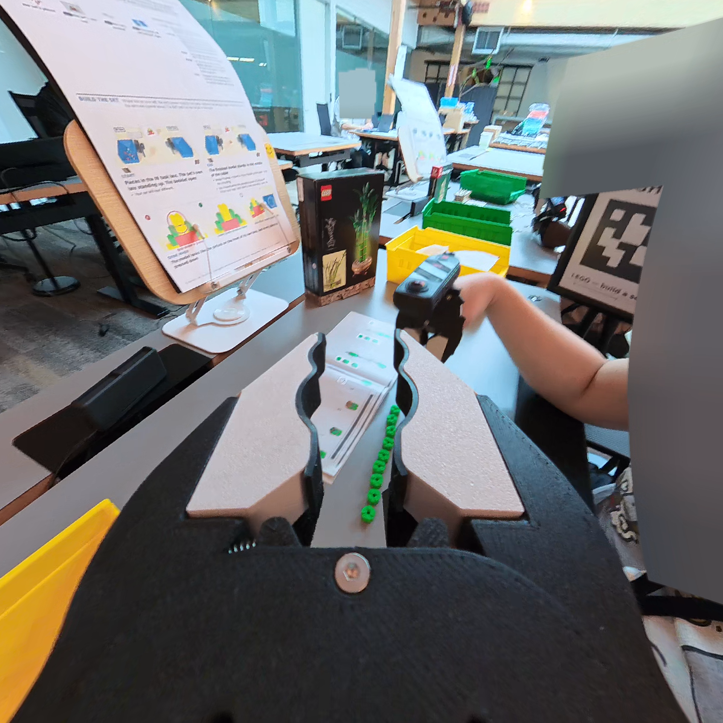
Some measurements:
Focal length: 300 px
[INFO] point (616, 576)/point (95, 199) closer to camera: point (616, 576)
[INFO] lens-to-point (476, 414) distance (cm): 9
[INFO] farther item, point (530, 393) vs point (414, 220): point (414, 220)
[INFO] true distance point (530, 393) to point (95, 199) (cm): 68
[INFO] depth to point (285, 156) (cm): 243
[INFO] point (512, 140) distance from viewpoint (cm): 343
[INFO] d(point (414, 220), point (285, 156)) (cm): 180
